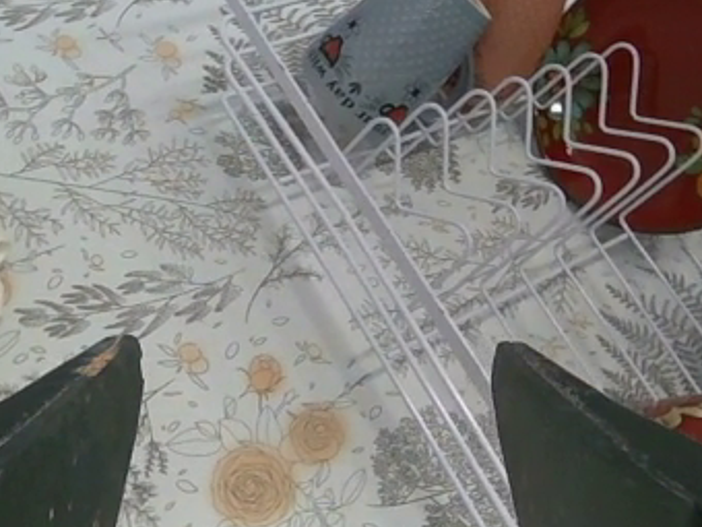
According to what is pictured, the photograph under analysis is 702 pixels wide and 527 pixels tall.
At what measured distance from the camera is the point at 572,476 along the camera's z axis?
0.105m

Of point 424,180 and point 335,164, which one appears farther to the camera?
point 424,180

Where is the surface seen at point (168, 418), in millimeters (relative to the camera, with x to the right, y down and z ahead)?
(-87, 73, 381)

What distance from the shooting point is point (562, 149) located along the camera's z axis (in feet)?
1.692

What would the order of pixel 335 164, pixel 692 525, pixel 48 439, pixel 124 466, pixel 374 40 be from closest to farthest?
1. pixel 692 525
2. pixel 48 439
3. pixel 124 466
4. pixel 335 164
5. pixel 374 40

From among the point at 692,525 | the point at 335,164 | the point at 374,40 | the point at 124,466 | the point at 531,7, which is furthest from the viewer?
the point at 531,7

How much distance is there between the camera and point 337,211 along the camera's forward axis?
18.30 inches

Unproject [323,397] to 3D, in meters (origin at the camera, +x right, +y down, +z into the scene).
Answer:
(-0.014, 0.068, 0.409)

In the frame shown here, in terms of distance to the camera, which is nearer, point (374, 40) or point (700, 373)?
point (374, 40)

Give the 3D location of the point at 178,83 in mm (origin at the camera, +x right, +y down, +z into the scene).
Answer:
(-102, -106, 473)

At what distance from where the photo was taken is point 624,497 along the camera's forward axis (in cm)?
8.7

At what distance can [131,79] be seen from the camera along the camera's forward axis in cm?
46.5

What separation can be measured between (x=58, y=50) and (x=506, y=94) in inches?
10.45

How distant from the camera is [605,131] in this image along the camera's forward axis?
49.3cm

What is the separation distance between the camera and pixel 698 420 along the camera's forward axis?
38.1cm

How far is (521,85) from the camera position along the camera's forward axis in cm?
48.6

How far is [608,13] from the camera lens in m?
0.490

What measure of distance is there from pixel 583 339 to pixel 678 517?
414 mm

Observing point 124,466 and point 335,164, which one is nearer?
point 124,466

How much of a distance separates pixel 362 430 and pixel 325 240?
0.357 ft

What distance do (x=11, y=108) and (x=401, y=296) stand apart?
0.237 m

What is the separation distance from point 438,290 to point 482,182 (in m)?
0.086

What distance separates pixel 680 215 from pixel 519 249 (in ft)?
0.309
